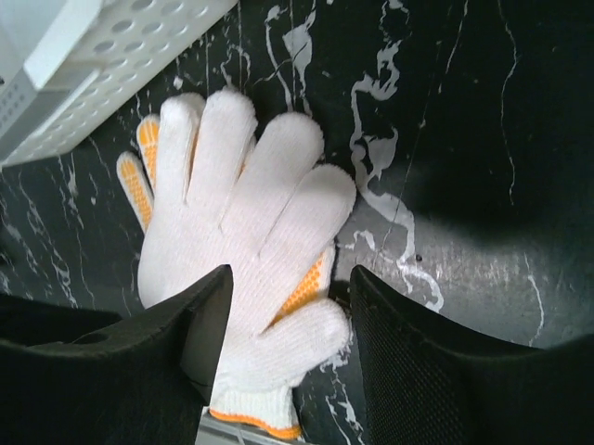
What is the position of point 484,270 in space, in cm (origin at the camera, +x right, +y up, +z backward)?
(8.4, -2.0, -16.2)

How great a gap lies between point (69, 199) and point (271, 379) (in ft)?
0.740

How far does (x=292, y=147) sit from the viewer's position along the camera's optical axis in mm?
176

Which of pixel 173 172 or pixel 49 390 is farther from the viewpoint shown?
pixel 173 172

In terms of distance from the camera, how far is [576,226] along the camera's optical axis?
0.140m

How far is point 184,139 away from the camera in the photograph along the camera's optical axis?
0.655 feet

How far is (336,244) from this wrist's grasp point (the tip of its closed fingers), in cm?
5.2

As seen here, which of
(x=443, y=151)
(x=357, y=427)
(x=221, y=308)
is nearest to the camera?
(x=221, y=308)

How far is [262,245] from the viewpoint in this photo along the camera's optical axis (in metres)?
0.201

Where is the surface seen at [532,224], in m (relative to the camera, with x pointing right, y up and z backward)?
(0.096, 0.001, -0.147)

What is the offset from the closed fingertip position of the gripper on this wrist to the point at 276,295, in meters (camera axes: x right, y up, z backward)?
(-0.010, -0.019, -0.057)

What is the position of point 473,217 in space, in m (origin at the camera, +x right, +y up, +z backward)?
(0.076, 0.004, -0.157)

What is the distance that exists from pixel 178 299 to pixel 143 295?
0.174m

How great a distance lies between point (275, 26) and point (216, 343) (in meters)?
0.143

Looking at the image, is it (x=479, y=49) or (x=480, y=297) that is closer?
(x=479, y=49)

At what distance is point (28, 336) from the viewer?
0.238 metres

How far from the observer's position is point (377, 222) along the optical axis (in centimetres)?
17.9

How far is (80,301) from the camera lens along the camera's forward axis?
35.4 centimetres

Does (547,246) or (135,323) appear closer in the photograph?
(135,323)

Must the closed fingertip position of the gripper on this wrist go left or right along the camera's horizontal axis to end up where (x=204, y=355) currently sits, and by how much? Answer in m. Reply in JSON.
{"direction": "left", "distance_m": 0.025}

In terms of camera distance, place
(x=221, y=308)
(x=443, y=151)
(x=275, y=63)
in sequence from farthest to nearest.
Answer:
(x=275, y=63) → (x=443, y=151) → (x=221, y=308)

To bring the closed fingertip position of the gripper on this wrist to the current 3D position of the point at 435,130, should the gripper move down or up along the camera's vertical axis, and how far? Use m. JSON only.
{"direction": "up", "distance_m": 0.060}

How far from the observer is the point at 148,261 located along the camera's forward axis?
24.8 cm

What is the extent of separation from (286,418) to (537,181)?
0.687ft

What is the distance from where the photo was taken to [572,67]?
12.5 cm

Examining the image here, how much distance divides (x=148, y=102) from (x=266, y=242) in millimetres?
117

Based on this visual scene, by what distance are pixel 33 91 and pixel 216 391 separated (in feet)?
0.706
